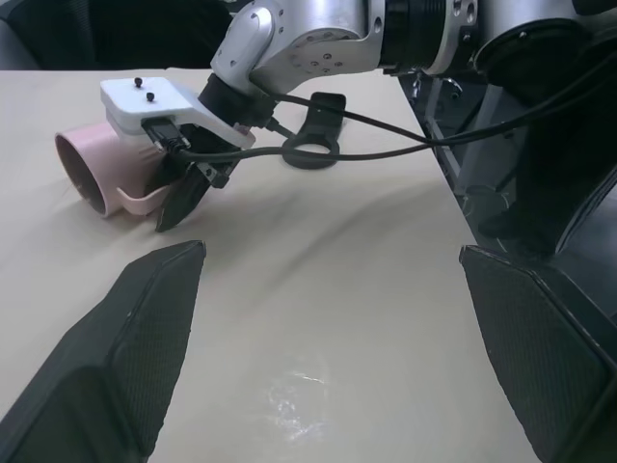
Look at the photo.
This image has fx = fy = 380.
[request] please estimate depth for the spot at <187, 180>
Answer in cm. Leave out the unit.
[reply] 31.2
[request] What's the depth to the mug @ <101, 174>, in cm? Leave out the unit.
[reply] 30.7
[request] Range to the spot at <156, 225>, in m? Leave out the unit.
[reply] 0.337
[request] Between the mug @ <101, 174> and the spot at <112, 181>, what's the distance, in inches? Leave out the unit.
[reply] 0.4
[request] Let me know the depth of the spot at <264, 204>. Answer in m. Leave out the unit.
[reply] 0.366
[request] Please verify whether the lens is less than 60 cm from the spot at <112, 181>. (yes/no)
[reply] Yes
